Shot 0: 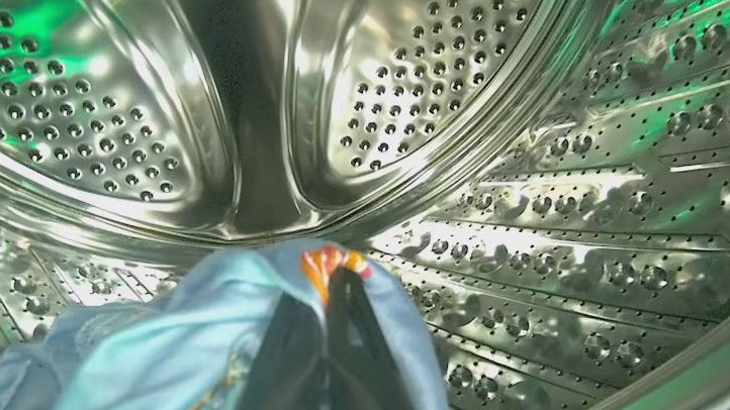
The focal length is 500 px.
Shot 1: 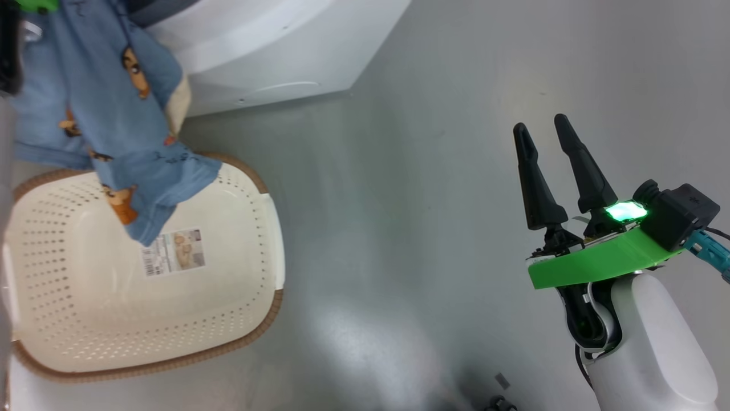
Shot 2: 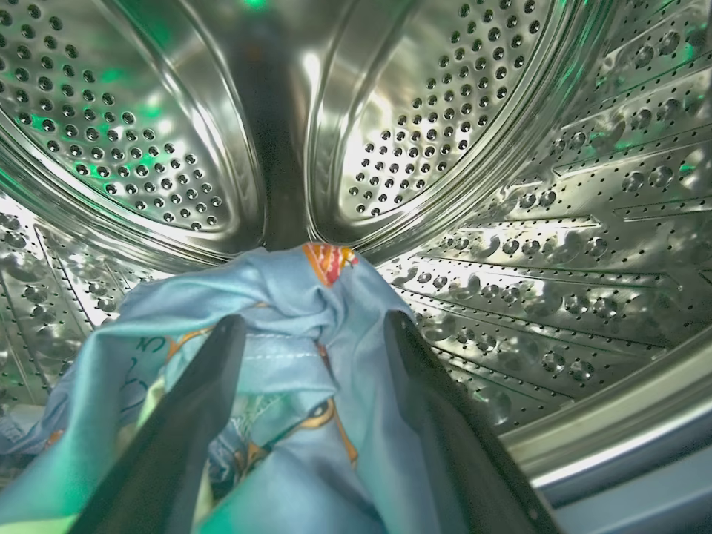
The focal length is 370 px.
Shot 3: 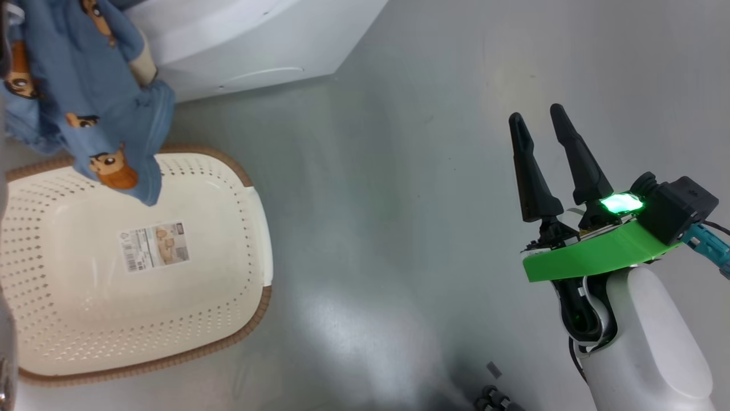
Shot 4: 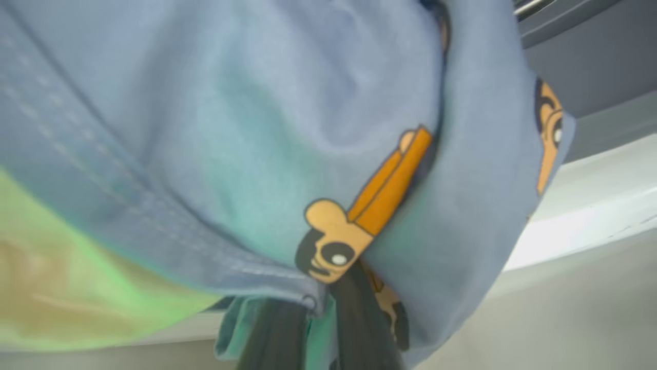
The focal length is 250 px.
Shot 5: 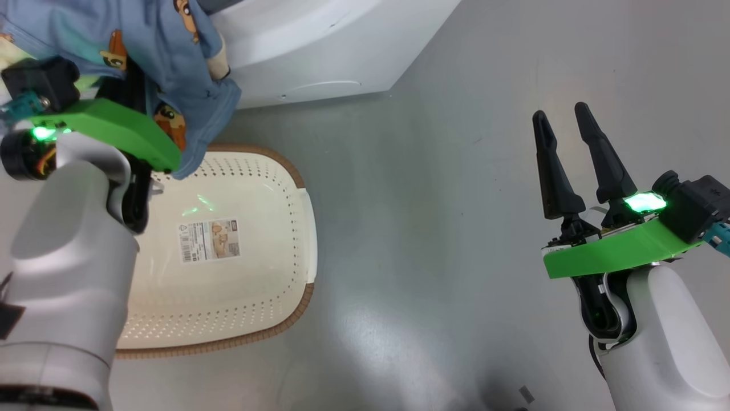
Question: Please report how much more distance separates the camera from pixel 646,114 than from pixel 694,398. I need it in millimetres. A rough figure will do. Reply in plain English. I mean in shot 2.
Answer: My estimate is 112mm.

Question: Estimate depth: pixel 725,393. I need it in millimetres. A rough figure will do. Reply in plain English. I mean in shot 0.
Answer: 140mm from the camera.

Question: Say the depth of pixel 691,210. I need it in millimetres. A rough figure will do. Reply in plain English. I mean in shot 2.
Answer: Roughly 209mm from the viewpoint.

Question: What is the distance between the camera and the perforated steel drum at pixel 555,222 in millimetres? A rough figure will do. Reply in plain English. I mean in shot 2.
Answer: It's about 265mm away.

